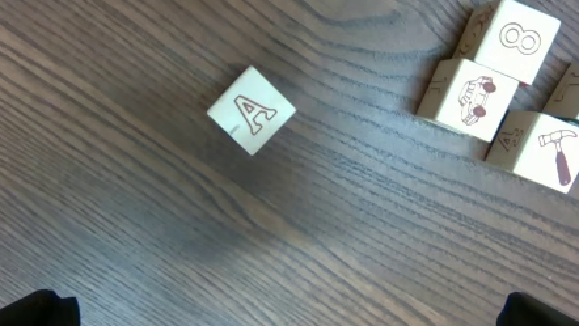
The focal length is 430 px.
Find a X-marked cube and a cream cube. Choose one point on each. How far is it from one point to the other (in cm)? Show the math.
X-marked cube: at (250, 111), depth: about 19.3 cm
Cream cube: at (469, 94), depth: about 19.2 cm
Difference across the image: about 10.0 cm
Depth difference = 19.3 - 19.2 = 0.1 cm
Distance = sqrt(difference across the image^2 + depth difference^2) = sqrt(10.0^2 + 0.1^2) = 10.0 cm
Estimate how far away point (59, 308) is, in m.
0.096
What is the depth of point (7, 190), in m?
0.231
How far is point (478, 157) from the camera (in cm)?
22.9
